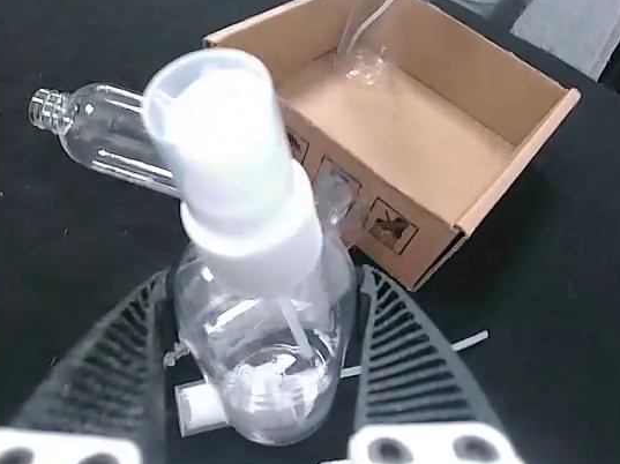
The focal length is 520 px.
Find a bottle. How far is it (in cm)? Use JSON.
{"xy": [95, 121], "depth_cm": 23.1}
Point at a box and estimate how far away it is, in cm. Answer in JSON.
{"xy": [434, 142], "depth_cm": 32.3}
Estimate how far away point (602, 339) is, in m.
0.26
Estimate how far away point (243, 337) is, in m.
0.11
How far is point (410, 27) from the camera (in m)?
0.34
